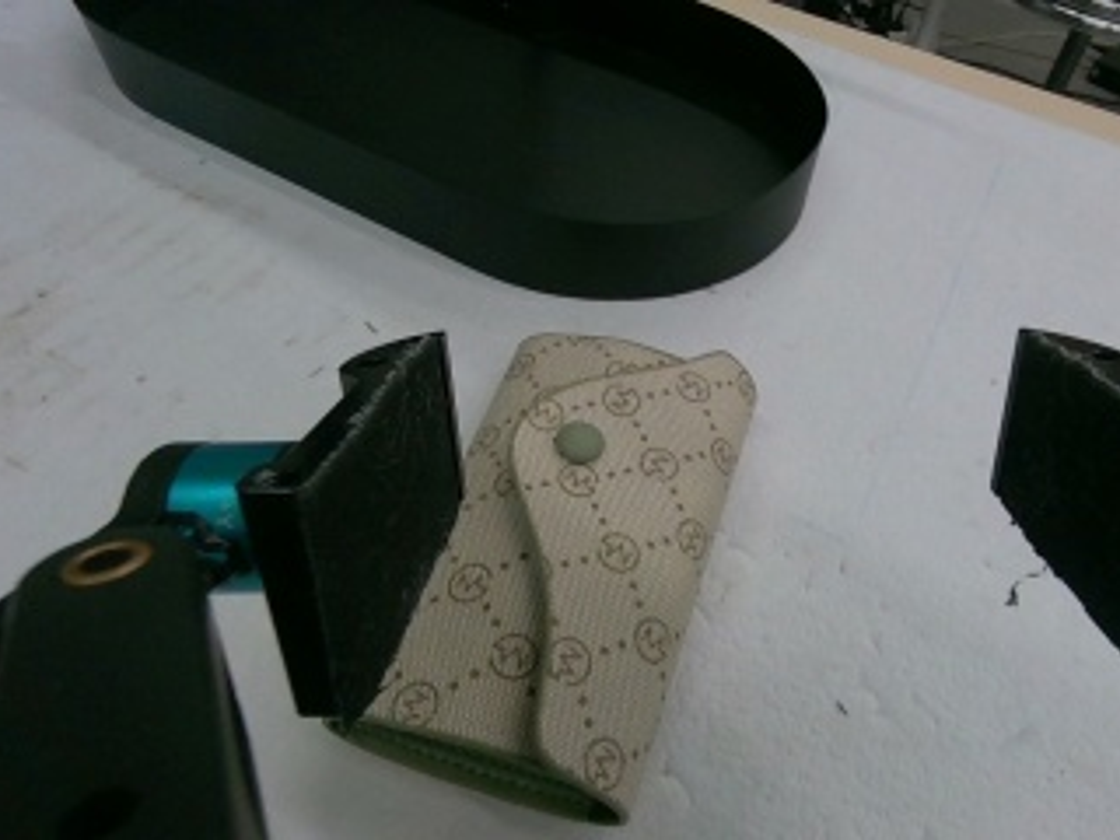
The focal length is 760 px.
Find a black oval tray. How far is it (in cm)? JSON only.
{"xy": [579, 138], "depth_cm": 29.0}
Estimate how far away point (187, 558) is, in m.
0.07
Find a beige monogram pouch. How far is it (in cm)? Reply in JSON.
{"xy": [516, 708], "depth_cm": 13.5}
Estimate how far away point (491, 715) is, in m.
0.13
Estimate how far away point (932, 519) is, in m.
0.20
